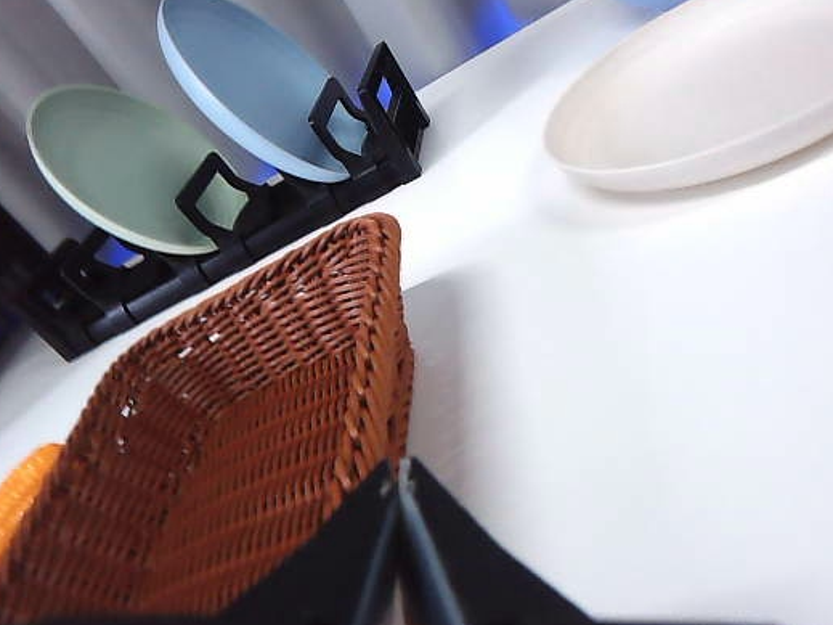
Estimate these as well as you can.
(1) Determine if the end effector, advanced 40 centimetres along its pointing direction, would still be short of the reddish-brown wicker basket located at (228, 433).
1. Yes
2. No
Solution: 2. No
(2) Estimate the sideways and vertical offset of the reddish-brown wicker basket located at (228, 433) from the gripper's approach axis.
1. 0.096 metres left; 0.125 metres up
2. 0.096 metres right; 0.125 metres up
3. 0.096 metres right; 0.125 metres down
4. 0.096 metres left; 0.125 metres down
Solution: 4. 0.096 metres left; 0.125 metres down
